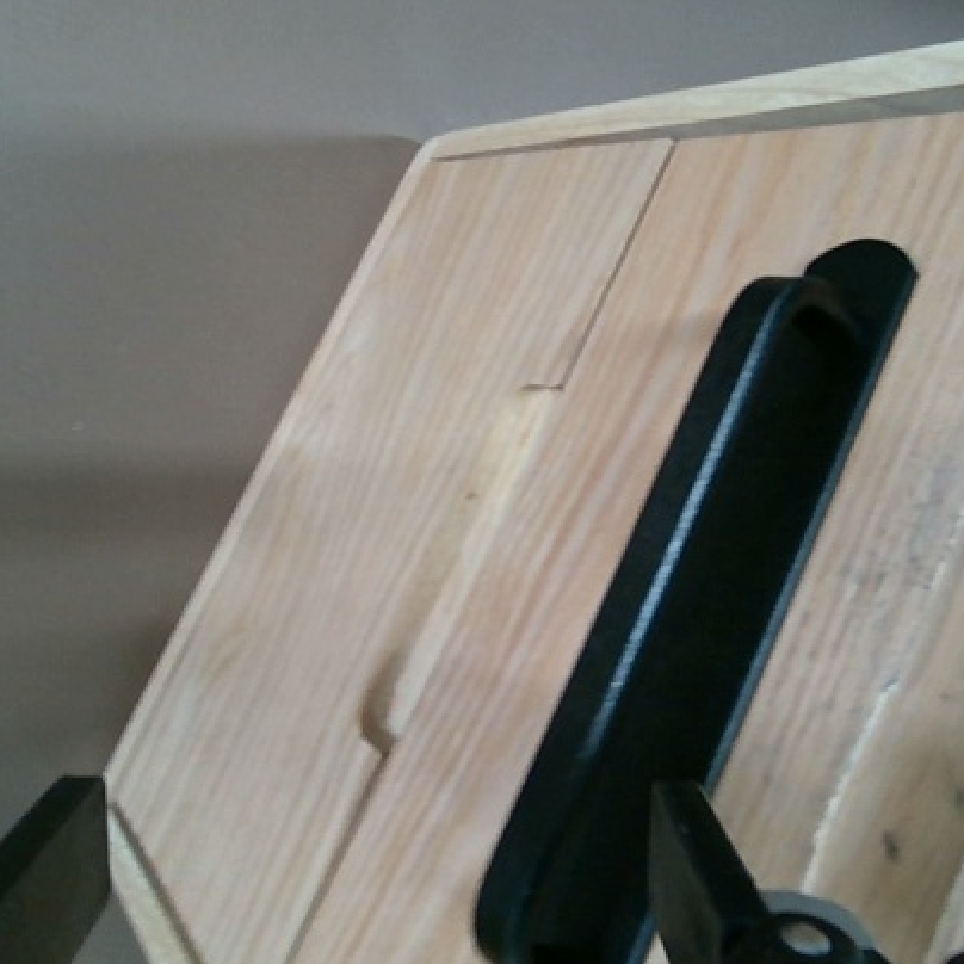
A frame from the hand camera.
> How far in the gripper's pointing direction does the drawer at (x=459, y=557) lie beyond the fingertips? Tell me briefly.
About 0.127 m.
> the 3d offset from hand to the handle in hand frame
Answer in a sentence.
The handle is 0.064 m right, 0.021 m up and 0.028 m forward.
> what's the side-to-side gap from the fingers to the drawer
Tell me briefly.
Around 0.019 m right.
